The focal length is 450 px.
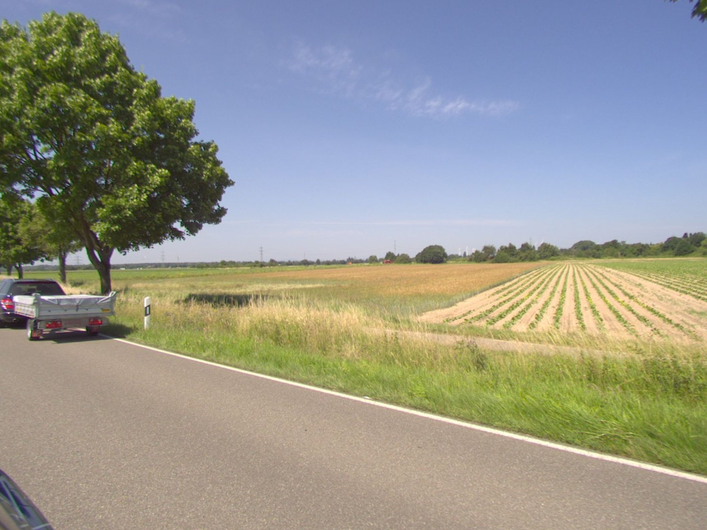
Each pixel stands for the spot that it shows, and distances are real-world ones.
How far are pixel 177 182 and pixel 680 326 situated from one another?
22.1 m

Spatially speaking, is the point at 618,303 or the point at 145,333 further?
the point at 618,303

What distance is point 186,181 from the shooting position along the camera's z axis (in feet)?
68.3

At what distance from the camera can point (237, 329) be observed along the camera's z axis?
11.2 metres

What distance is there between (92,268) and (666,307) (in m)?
29.2

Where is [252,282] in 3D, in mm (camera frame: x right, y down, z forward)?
(-15491, 2559, 69667)

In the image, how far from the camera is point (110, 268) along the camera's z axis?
23.1m

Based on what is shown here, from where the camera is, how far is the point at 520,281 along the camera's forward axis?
49129mm

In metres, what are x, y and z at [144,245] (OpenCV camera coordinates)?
(-10.05, -0.94, 21.96)

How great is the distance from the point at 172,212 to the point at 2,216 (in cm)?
5481

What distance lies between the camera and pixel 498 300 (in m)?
30.7

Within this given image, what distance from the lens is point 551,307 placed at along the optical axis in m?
24.9

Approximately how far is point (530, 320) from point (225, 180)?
15776 mm

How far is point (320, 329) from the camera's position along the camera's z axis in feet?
31.2

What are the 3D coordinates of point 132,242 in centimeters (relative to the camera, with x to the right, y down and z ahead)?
(-1082, -105, 2231)

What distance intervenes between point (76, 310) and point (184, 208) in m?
12.8

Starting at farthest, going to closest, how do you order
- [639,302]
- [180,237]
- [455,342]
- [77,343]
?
[639,302] → [180,237] → [455,342] → [77,343]

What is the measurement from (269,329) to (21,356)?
465cm

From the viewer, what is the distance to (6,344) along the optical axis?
1021 centimetres

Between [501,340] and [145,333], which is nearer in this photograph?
[145,333]

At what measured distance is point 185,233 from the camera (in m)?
22.1

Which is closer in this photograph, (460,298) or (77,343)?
(77,343)

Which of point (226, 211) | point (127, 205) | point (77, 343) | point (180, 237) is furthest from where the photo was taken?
point (226, 211)
